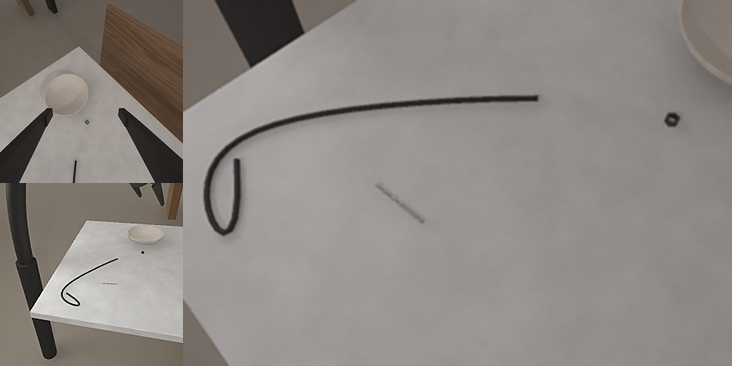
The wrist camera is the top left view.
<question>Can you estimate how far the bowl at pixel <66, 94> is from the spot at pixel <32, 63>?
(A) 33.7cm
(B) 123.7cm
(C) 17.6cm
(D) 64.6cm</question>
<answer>B</answer>
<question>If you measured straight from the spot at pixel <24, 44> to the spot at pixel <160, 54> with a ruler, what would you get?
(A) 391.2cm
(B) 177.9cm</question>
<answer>B</answer>
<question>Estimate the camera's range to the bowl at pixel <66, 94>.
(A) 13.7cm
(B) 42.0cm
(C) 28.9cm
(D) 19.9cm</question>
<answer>B</answer>
